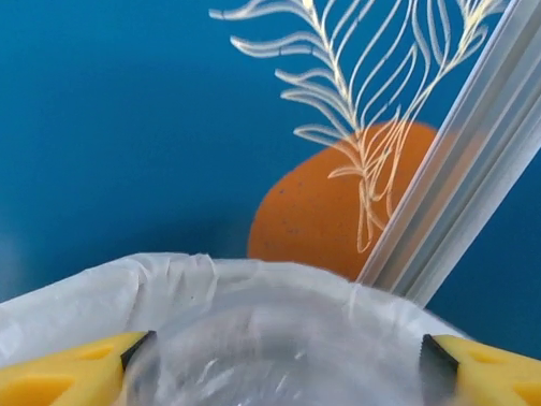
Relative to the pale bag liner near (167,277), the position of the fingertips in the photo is lower.
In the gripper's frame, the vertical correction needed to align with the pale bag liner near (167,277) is 26 millimeters down.
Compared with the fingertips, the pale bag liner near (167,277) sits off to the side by 46 millimeters left.
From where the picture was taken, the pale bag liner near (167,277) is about 161 millimeters away.
